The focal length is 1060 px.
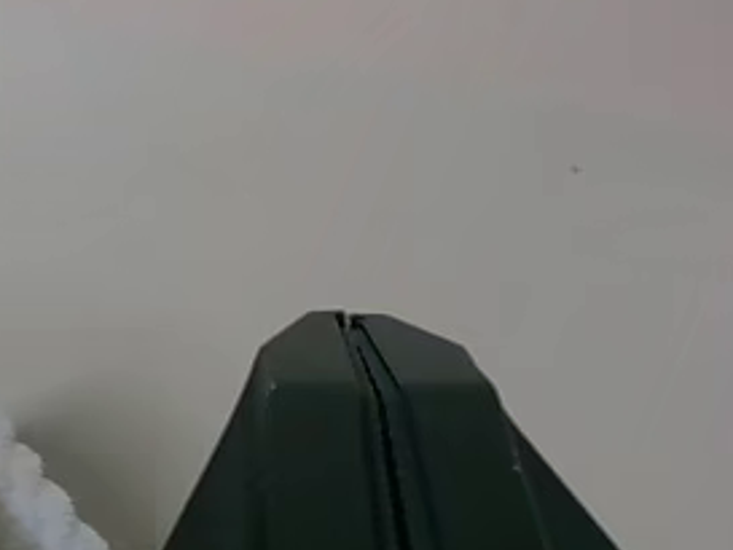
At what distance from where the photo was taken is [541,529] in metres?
0.069

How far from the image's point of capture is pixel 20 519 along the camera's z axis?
15.1cm

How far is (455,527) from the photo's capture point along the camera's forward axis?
0.219ft

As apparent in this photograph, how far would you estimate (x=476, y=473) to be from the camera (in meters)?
0.071

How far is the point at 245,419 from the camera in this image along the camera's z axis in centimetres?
7.3
